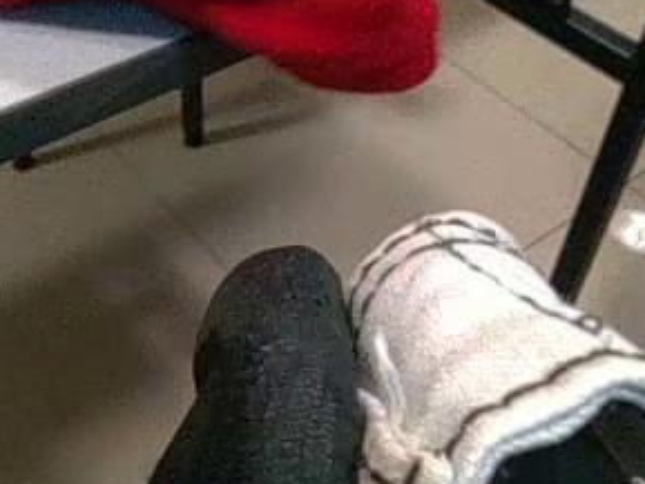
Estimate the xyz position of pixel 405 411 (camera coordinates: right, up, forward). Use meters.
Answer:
(0.006, -0.012, 0.065)

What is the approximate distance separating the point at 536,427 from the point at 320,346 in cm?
2.1

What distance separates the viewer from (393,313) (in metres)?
0.075

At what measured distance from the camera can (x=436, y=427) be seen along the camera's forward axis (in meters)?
0.061

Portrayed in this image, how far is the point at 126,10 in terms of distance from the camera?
25.0cm

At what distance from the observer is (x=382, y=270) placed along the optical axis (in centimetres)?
8.4

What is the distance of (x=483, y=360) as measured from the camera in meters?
0.063

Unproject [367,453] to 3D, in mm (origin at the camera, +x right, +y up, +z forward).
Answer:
(3, -15, 64)

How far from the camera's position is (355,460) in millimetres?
64

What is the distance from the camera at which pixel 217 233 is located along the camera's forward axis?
1.042 metres

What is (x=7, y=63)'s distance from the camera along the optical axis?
0.231 m

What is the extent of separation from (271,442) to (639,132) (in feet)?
2.121

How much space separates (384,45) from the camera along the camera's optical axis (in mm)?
221

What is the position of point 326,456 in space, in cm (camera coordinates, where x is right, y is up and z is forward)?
(0.0, -1.5, 6.2)

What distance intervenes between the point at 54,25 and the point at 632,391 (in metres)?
0.214
